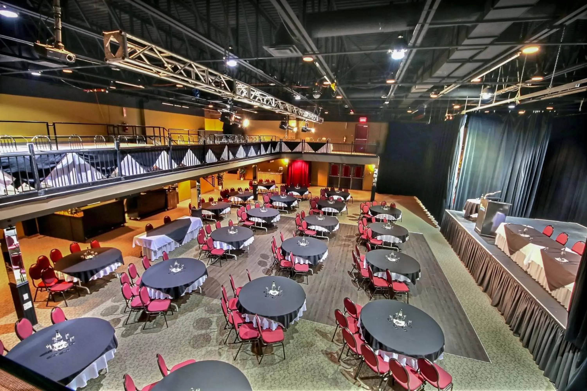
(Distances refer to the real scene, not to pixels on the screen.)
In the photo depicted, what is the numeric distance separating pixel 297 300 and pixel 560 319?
5.48 metres

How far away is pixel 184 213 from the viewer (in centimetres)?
1550

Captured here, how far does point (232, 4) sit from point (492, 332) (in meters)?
10.5

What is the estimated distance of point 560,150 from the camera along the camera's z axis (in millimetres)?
12094

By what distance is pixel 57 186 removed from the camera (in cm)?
592

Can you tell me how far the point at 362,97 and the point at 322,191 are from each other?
6.68 m

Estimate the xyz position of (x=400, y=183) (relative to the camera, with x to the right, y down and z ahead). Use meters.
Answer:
(9.26, -1.02, 21.77)

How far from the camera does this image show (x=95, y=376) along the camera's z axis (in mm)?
4609

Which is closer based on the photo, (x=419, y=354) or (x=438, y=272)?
(x=419, y=354)

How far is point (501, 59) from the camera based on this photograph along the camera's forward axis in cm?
552

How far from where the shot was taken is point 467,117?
11.9 metres

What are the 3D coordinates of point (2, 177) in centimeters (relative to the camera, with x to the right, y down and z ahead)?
(-584, -36, 506)

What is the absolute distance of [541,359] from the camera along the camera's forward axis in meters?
5.37

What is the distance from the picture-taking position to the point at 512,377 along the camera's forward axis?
5164 mm

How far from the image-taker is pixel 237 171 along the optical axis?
2561 cm

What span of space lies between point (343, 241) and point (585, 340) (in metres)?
8.23

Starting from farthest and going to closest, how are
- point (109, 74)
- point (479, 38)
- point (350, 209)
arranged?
point (350, 209)
point (109, 74)
point (479, 38)

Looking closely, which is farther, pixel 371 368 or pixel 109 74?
pixel 109 74

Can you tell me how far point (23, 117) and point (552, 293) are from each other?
63.1 ft

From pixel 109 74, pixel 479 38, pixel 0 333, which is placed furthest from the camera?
pixel 109 74

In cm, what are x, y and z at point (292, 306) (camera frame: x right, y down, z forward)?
(-2, 252, 574)

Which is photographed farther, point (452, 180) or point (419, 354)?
point (452, 180)

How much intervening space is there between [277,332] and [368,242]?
20.6 feet
